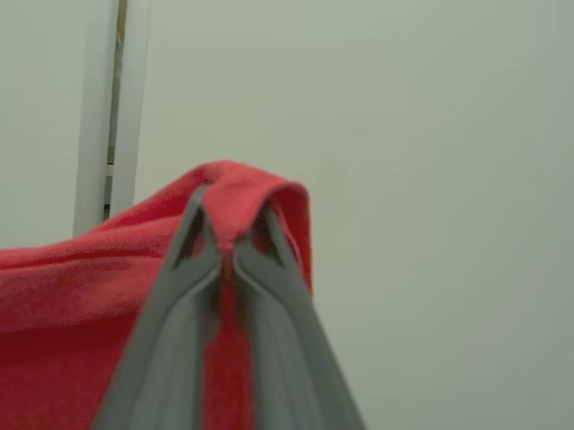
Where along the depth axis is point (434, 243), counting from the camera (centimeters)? 68.1 cm
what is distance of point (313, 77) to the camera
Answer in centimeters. 64.3 cm
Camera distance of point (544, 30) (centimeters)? 66.8 cm
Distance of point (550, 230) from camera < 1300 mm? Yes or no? yes
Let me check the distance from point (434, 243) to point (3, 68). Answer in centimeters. 64.2 cm
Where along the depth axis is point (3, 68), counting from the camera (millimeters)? 603 mm
